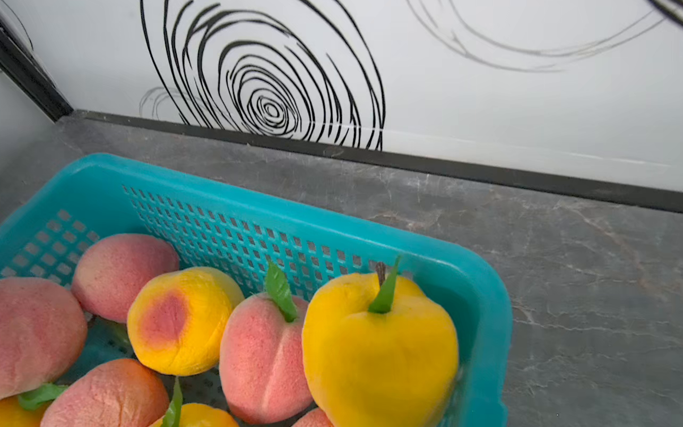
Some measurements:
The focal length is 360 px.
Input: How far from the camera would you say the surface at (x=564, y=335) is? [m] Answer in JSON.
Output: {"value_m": 0.245}
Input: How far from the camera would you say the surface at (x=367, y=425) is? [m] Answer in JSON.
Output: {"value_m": 0.149}
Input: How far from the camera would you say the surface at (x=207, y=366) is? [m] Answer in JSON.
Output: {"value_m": 0.249}
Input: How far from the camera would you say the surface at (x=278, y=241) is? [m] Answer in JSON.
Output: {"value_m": 0.239}
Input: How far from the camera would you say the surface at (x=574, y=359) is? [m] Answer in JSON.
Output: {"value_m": 0.236}
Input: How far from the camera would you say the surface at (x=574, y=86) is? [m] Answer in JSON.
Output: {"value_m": 0.290}
